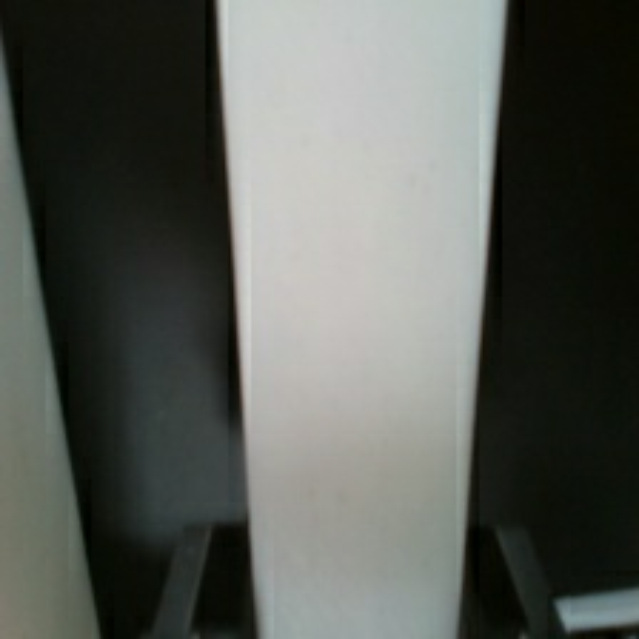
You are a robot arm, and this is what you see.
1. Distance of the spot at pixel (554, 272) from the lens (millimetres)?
92 mm.
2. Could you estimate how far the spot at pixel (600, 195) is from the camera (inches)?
3.5 in.
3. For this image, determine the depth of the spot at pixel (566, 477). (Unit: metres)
0.103 m.
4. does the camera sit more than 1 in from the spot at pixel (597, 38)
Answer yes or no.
Yes.
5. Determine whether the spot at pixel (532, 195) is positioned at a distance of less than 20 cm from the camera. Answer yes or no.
Yes.
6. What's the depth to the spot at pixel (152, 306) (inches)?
3.5 in.
